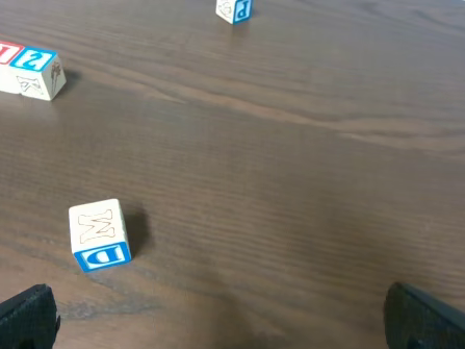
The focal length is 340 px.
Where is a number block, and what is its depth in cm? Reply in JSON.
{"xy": [36, 71], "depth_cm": 27.3}
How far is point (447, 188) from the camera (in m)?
0.272
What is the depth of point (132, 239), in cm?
22.4
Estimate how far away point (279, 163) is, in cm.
27.3
